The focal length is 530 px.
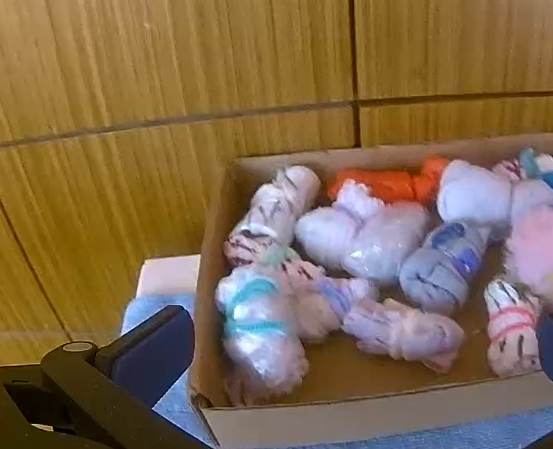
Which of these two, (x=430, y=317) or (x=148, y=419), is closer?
(x=148, y=419)

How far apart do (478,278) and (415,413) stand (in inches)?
4.61

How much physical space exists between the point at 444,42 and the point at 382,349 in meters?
0.201

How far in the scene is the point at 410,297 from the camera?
0.292 metres

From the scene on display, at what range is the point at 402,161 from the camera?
367 millimetres

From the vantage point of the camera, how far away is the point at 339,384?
0.272m

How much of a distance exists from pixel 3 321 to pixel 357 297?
1.236 feet

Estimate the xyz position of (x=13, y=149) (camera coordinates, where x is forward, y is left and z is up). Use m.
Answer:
(0.362, 0.200, 0.051)

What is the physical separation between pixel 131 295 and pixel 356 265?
23.7 cm

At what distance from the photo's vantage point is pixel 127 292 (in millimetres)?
459

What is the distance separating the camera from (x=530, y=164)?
13.06 inches

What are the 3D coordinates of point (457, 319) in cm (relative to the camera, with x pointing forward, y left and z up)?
(28.6, -10.1, -5.5)

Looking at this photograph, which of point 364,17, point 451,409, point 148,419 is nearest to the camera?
point 148,419

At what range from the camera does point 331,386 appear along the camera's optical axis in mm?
272

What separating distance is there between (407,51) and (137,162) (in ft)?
0.668

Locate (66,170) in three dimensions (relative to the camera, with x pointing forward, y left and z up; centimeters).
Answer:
(37.6, 15.9, 3.7)

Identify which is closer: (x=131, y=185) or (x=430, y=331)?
(x=430, y=331)

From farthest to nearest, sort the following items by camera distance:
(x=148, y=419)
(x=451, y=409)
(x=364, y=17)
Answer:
(x=364, y=17) → (x=451, y=409) → (x=148, y=419)

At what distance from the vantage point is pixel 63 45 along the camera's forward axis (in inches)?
12.43

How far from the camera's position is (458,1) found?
30.4cm

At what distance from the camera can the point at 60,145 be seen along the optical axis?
1.183 ft

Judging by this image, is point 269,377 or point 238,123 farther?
point 238,123

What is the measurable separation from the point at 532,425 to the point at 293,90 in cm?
24.9
